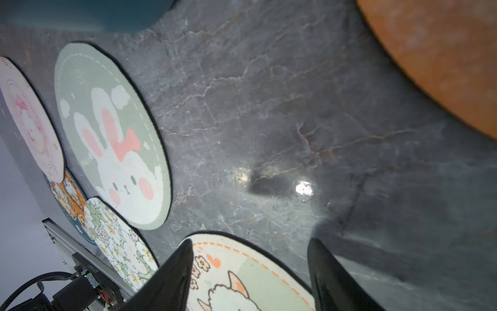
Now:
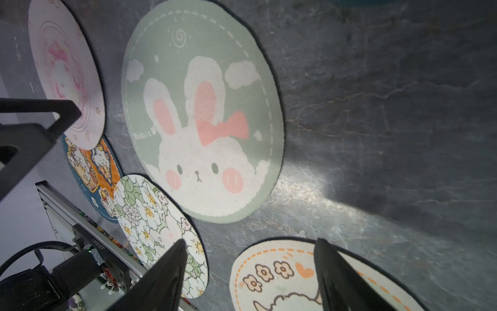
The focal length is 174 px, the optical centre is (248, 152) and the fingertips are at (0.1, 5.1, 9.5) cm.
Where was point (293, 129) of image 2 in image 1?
[166, 135]
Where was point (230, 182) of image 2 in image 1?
[145, 190]
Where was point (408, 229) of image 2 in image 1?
[260, 206]
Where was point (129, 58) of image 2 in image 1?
[59, 99]
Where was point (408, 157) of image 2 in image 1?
[235, 143]
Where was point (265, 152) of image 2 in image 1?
[155, 159]
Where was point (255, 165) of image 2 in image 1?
[153, 171]
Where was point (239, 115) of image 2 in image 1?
[130, 131]
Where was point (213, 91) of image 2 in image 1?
[110, 115]
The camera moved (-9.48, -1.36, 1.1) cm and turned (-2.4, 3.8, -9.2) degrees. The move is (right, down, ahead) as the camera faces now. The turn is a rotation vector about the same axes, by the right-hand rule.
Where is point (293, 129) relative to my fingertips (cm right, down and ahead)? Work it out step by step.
Same point in image 1: (166, 135)
Lens distortion: small
With the camera's turn undone = (166, 135) rotated by (2.4, -3.8, 9.2) degrees = (155, 113)
Parallax in x = 155 − 293 = -138 px
Pixels from centre = 155 − 248 = -93 px
Depth = (focal length × move right − pixels from centre × move ahead) / parallax = (174 × (-9.48) − (-93) × 1.1) / (-138) = (-1649.52 − (-102.3)) / (-138) = -1547.22 / (-138) = 11.2 cm
Right of the camera = (x − centre x) × depth / focal length = (293 − 248) × 11.2 / 174 = 2.9 cm
Down from the camera = (y − centre y) × depth / focal length = (129 − 152) × 11.2 / 174 = -1.5 cm
Offset = (right, down, depth) − fingertips = (2.9, -1.5, 11.2) − (0.1, 5.1, 9.5) = (2.8, -6.6, 1.7) cm
Would the fingertips close on that exact spot? no
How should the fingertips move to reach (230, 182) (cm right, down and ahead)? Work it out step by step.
Same point in image 1: (145, 190)
Lens distortion: small
With the camera's turn undone = (145, 190) rotated by (2.4, -3.8, 9.2) degrees = (125, 165)
Parallax in x = 125 − 230 = -105 px
Pixels from centre = 125 − 248 = -123 px
Depth = (focal length × move right − pixels from centre × move ahead) / parallax = (174 × (-9.48) − (-123) × 1.1) / (-105) = (-1649.52 − (-135.3)) / (-105) = -1514.22 / (-105) = 14.4 cm
Right of the camera ≈ -1.5 cm
Down from the camera ≈ 2.3 cm
Offset = (right, down, depth) − fingertips = (-1.5, 2.3, 14.4) − (0.1, 5.1, 9.5) = (-1.6, -2.8, 4.9) cm
Would the fingertips close on that exact spot? no
